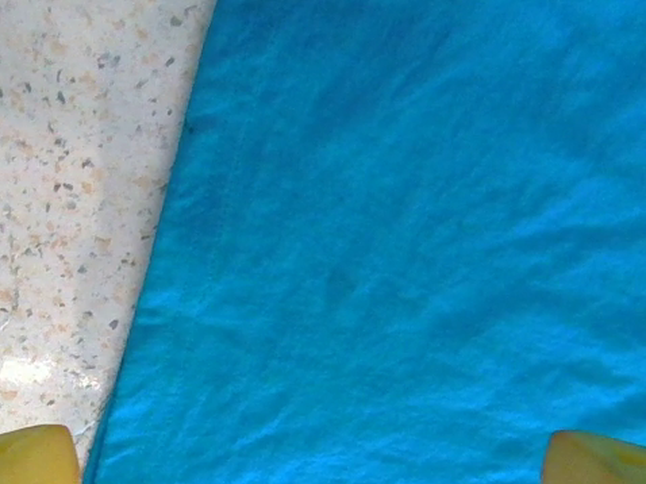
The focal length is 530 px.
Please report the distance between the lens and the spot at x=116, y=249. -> 0.165 meters
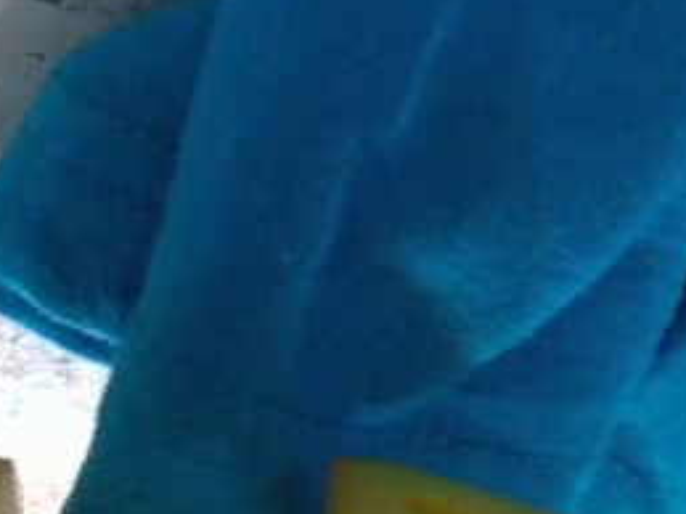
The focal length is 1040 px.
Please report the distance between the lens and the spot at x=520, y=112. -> 0.099 meters
